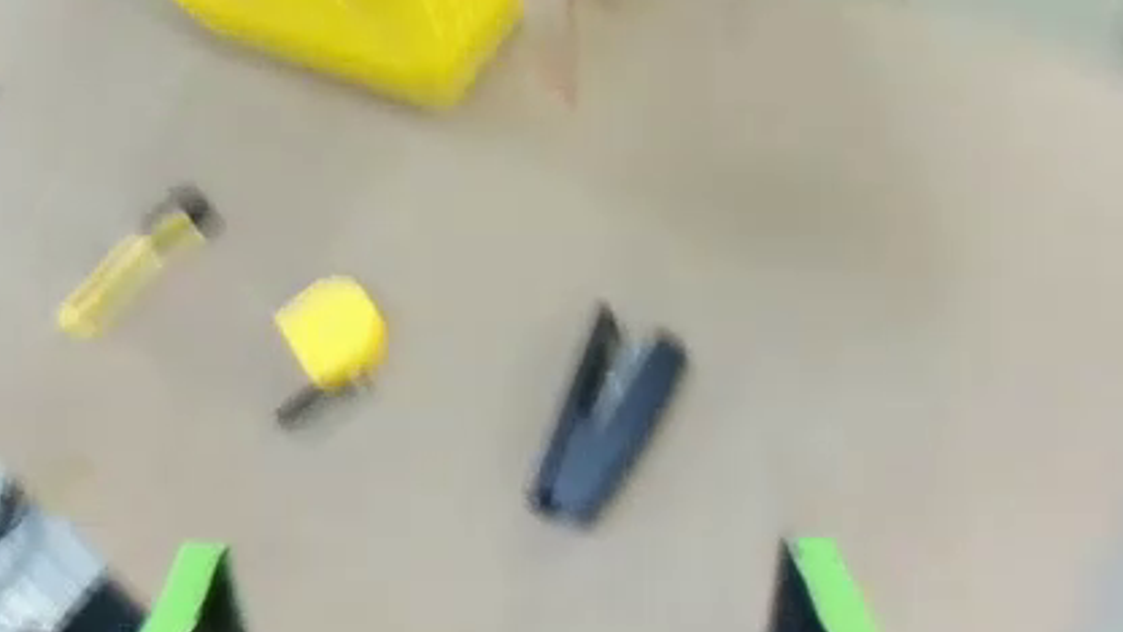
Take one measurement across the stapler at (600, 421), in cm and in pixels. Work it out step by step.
Actual size ≈ 4.9 cm
Opposite edges: (562, 407), (648, 440)
Size in the image = √((648 − 562)² + (440 − 407)²) = 92 px
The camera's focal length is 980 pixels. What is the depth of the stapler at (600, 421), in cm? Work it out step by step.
Distance = focal length × actual size / size in the image = 980 × 4.9 / 92 = 52.2 cm
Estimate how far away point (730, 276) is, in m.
0.556
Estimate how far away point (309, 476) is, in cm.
57.7
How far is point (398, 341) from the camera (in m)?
0.602
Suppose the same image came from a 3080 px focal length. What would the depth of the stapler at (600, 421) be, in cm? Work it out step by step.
Distance = focal length × actual size / size in the image = 3080 × 4.9 / 92 = 164.0 cm
